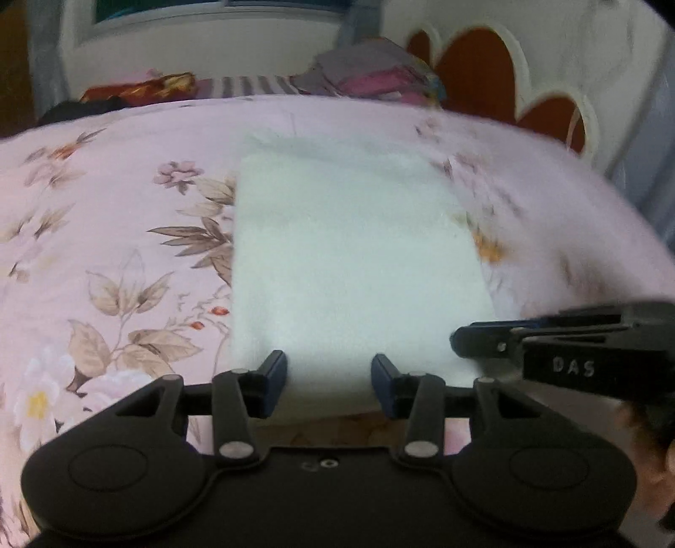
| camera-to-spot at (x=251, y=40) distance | 1.349m |
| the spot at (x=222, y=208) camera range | 0.248m |
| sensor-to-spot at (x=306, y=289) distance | 0.189m |
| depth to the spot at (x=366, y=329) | 0.179m |
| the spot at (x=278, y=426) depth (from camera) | 0.150m |
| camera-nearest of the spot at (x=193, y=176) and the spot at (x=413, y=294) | the spot at (x=413, y=294) |
